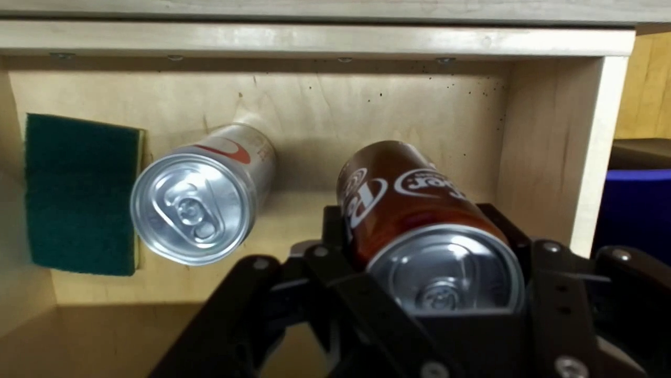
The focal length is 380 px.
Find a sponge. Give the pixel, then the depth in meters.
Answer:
(81, 195), 0.273 meters

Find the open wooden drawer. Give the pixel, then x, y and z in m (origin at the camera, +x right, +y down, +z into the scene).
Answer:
(314, 39), at (-0.010, -0.067, 0.173)

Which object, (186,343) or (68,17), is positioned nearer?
(186,343)

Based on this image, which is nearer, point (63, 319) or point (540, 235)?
point (540, 235)

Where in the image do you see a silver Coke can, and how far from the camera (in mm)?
[204, 195], 178 mm

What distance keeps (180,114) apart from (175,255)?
0.130 metres

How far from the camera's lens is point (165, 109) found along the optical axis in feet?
0.896

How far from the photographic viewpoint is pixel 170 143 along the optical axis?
280 mm

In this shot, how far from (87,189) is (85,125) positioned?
4.4cm

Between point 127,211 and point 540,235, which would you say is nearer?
point 540,235

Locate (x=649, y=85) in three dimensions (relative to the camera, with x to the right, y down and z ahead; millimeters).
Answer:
(772, -257, 953)

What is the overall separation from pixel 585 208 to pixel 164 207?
0.684ft

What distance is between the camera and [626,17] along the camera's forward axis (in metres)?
0.173

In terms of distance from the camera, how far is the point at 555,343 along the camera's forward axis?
77 millimetres

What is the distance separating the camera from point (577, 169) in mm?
198

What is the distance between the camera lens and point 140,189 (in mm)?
177

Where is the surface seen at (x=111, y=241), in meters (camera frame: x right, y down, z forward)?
(-0.166, 0.038, 0.281)

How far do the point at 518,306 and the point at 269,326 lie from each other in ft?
0.256

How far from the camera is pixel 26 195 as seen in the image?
0.272m

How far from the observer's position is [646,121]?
3.209ft

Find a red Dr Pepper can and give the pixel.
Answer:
(424,220)
